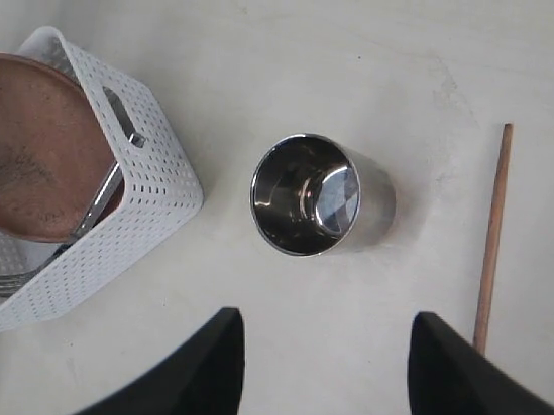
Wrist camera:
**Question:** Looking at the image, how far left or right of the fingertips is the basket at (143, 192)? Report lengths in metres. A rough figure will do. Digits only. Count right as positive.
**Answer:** -0.11

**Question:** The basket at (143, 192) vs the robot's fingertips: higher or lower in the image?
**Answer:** higher

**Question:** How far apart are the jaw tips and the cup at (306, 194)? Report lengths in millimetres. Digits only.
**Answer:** 208

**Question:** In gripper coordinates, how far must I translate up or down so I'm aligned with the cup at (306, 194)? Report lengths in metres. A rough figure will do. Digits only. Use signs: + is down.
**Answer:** 0.02

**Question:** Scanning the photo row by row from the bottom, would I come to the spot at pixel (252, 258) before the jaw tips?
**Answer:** no

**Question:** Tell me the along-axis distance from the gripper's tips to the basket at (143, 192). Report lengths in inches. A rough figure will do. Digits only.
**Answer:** 9

